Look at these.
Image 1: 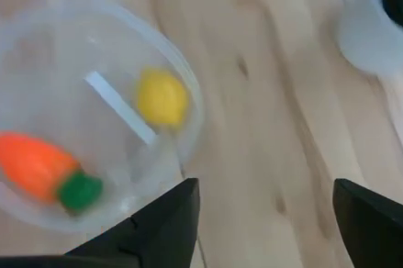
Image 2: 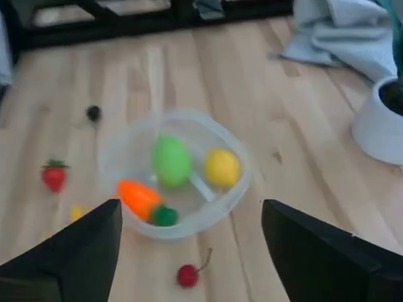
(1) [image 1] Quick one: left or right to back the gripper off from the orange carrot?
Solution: Right.
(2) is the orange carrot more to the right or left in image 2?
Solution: Left.
